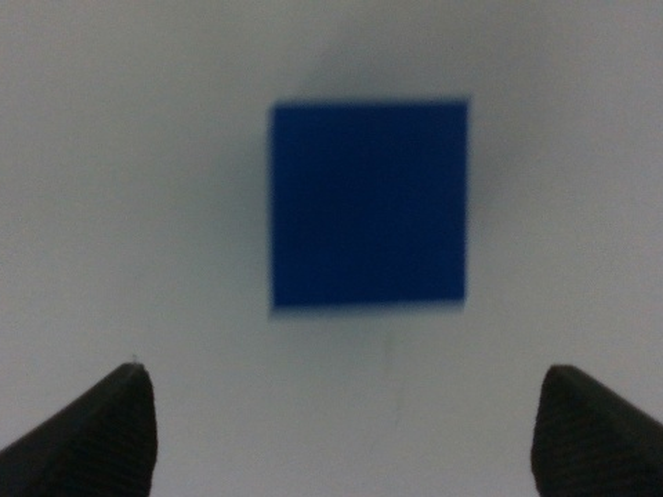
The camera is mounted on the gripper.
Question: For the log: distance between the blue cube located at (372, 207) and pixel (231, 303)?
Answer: The distance from the blue cube located at (372, 207) to pixel (231, 303) is 2.8 in.

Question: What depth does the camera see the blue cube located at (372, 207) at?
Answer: The picture puts the blue cube located at (372, 207) at a depth of 6.0 in.

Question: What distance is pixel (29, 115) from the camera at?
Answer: Pixel (29, 115) is at a depth of 7.6 in.

